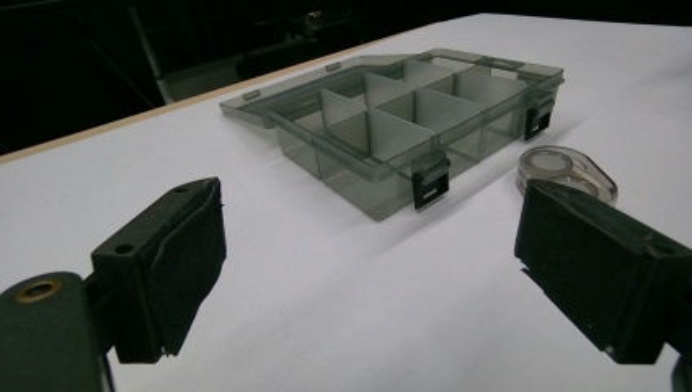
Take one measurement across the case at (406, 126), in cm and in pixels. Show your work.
Real size ~ 21.2 cm
Edges: (294, 160), (562, 81)
Size in the image = sqrt((562 - 294)**2 + (160 - 81)**2) = 279 px
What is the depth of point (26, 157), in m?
0.353
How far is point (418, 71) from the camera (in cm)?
32.4
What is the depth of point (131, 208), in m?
0.258
